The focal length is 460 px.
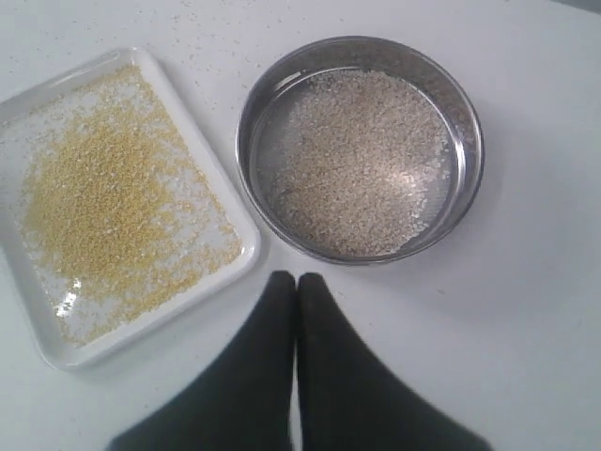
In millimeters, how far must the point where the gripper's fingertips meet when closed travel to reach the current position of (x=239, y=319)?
286

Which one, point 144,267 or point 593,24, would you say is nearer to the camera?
point 144,267

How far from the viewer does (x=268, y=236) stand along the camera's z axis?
1.384 ft

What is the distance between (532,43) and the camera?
496 millimetres

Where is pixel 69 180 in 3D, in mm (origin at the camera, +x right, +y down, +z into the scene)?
(-215, -22, 437)

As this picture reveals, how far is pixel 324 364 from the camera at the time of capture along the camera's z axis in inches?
3.26

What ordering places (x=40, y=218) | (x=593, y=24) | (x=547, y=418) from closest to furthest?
1. (x=547, y=418)
2. (x=40, y=218)
3. (x=593, y=24)

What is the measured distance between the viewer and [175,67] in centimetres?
48.6

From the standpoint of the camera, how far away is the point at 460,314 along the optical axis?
0.396 meters

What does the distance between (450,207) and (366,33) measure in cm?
21.5

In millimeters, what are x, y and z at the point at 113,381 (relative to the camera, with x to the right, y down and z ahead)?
(-149, 142, 376)

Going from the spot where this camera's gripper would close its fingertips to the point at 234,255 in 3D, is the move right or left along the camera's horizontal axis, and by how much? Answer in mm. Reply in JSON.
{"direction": "left", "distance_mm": 57}

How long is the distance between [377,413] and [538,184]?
0.431m

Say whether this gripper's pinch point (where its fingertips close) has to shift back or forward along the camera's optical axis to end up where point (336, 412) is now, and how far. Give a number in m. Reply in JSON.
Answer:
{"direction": "back", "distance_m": 0.053}

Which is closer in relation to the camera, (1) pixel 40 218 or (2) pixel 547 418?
(2) pixel 547 418

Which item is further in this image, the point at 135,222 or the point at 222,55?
the point at 222,55

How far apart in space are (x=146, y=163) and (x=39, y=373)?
7.81 inches

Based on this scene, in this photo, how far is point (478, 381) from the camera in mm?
376

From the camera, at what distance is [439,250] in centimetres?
41.5

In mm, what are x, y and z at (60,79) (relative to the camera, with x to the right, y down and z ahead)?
(-242, -127, 475)

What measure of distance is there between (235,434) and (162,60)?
1.587 feet

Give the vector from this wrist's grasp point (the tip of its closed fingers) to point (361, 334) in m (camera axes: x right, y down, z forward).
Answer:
(0.053, 0.078, 0.270)

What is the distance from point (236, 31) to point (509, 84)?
291 millimetres

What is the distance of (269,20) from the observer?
1.664 ft

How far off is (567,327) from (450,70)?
0.268 m

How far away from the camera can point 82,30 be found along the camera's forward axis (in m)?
0.503

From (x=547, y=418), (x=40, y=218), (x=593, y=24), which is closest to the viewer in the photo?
(x=547, y=418)
